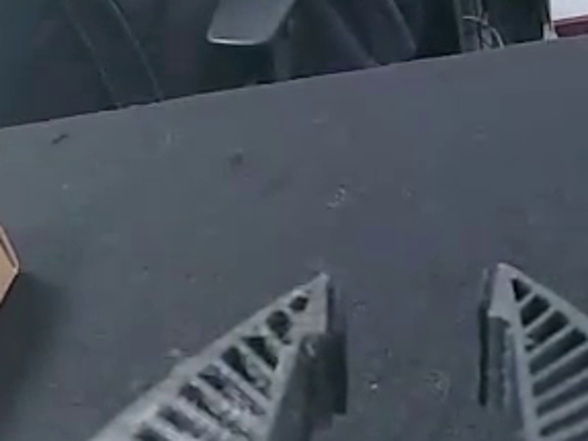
[request] Find the depth of point x=46, y=181. Round it.
[reply] 42 cm or so.
[request] Point x=558, y=253: less than 60 cm from camera? Reply YES or NO.
[reply] YES
[request] Which is the far one, point x=154, y=1 or point x=404, y=364?
[reply] Point x=154, y=1 is further.
[request] Depth comparison between point x=427, y=335 and point x=144, y=216: which is farther?
[reply] Point x=144, y=216 is the farther one.
[request] Is point x=195, y=185 out past 20 cm from the camera? Reply YES or NO.
[reply] YES
[request] Measure how far point x=558, y=253 and point x=404, y=364 are from each other. Round it.
[reply] That's roughly 7 cm.
